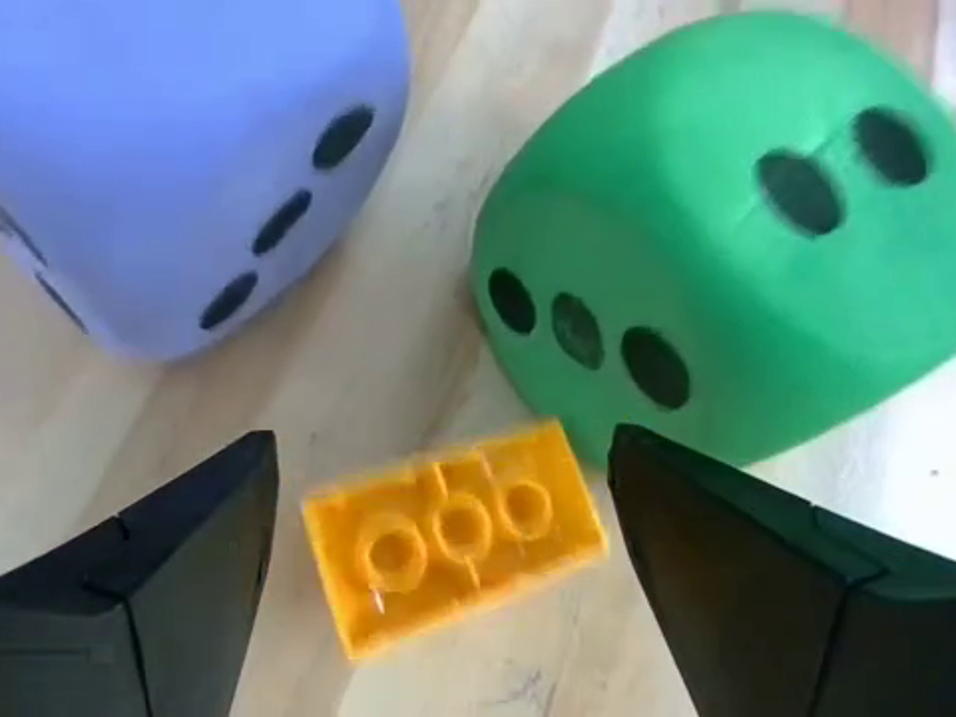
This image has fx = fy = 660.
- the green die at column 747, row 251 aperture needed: 3 inches
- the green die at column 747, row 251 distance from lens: 4 inches
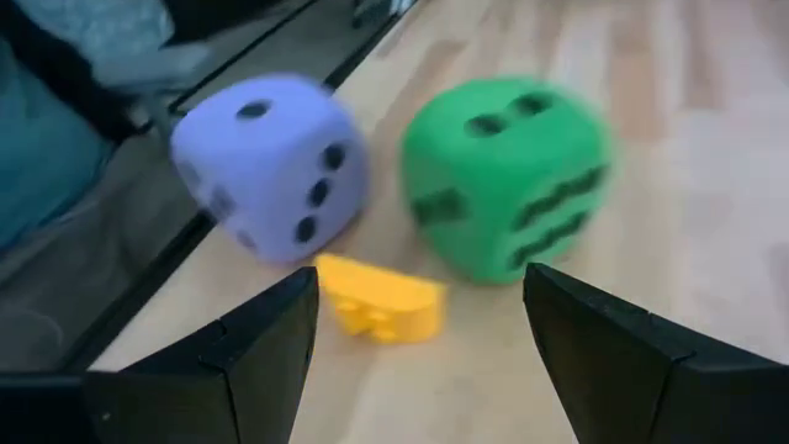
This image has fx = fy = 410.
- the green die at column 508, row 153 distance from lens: 7 inches
